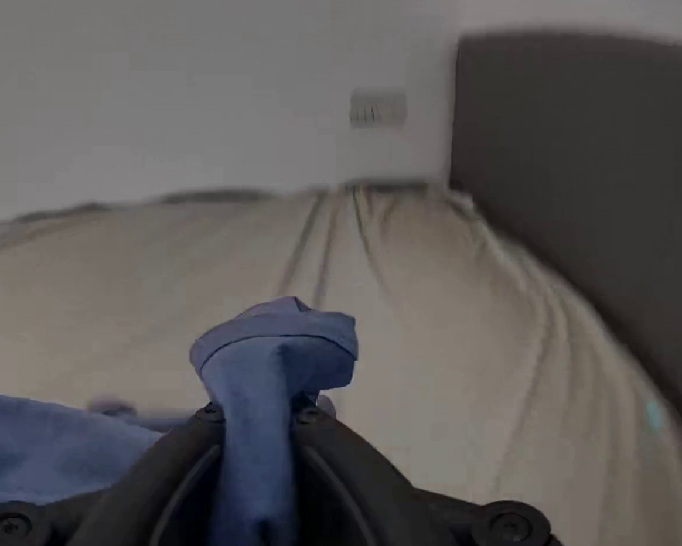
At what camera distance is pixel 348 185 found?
41.25 inches

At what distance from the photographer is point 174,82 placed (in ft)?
2.469

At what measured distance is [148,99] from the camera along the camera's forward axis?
755 mm

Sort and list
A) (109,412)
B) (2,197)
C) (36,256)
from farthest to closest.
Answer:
(2,197) > (36,256) > (109,412)

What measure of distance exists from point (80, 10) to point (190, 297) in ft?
3.019

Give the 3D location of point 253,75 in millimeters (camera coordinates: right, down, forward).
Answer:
(-220, -554, 800)

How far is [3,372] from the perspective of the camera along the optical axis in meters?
0.313

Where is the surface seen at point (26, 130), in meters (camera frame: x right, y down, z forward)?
(-0.984, -0.471, 0.665)

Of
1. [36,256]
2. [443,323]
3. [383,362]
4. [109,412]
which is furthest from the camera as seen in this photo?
[36,256]

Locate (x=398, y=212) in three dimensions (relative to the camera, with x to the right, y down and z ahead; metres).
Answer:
(0.154, -0.154, 0.863)

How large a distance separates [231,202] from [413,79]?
67.0 cm

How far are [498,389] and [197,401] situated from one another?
382mm

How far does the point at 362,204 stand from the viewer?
0.907 m

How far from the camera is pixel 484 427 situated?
13.89 inches

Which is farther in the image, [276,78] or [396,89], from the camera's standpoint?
[396,89]

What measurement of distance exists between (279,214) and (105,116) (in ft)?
2.041

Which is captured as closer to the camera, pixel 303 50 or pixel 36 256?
pixel 36 256

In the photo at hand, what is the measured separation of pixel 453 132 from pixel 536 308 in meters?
0.659

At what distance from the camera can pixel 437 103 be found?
956 mm

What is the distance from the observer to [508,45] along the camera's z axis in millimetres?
622

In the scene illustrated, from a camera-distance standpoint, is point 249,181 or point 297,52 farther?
point 249,181

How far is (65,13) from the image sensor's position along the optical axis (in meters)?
0.522

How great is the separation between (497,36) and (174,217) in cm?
98.4
